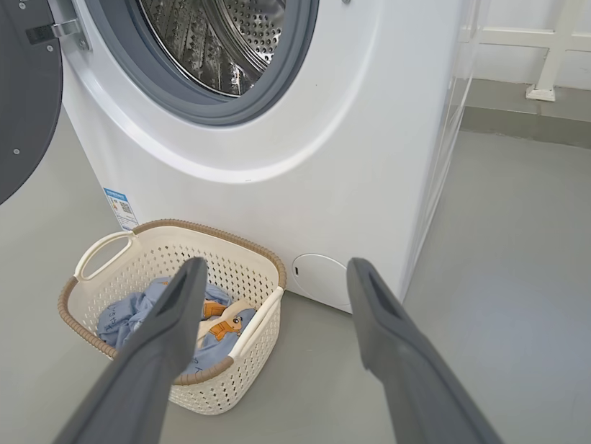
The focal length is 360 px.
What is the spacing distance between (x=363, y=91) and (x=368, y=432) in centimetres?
38.2

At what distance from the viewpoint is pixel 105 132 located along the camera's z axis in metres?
0.540

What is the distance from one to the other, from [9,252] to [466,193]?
3.256ft

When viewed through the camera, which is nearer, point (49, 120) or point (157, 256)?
point (49, 120)

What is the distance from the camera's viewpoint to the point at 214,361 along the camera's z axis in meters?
0.433

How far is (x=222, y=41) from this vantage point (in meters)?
0.595

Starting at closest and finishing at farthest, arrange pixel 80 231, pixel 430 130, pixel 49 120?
1. pixel 430 130
2. pixel 49 120
3. pixel 80 231

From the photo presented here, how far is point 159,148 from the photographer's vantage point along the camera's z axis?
1.715 feet

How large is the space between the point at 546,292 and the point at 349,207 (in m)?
0.394

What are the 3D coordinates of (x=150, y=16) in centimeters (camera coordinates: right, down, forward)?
(-21.0, -29.7, 48.9)

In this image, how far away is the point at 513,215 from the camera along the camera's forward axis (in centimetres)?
74.7

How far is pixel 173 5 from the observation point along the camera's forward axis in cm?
53.5

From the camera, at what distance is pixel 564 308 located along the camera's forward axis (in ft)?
1.862

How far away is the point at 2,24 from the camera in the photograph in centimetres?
37.5

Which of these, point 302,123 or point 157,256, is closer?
point 302,123

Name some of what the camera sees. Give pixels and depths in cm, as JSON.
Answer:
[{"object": "drum", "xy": [215, 16], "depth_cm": 61.4}]

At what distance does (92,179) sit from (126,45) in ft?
1.939

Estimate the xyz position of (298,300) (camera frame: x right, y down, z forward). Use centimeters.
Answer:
(0.4, 12.6, 58.6)
